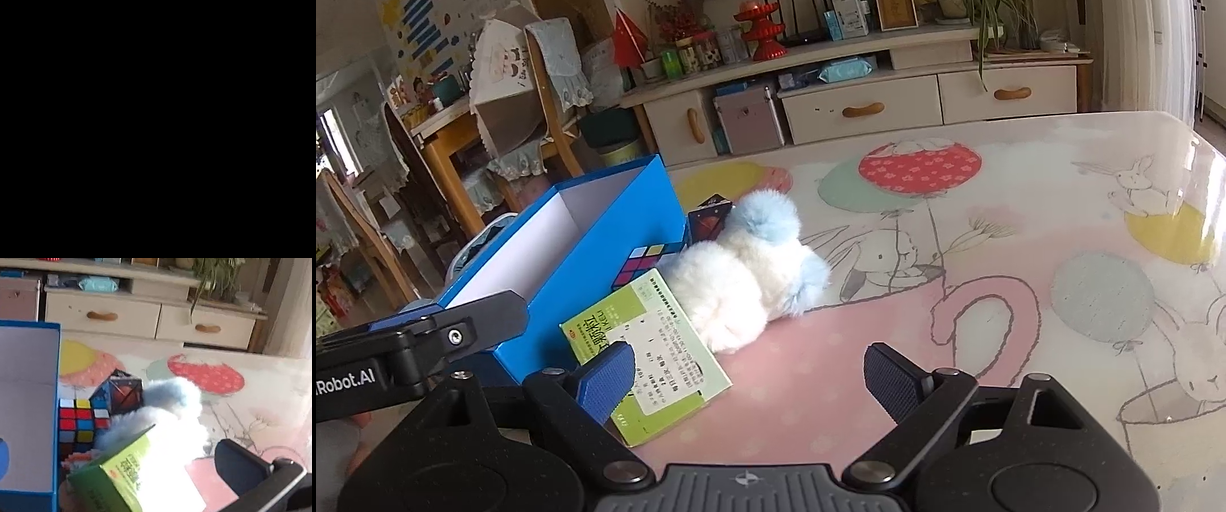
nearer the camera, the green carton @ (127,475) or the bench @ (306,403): the green carton
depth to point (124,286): 1.512 metres
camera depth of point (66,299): 1.377 metres
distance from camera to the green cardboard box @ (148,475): 0.226 metres
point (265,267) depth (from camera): 1.747 metres
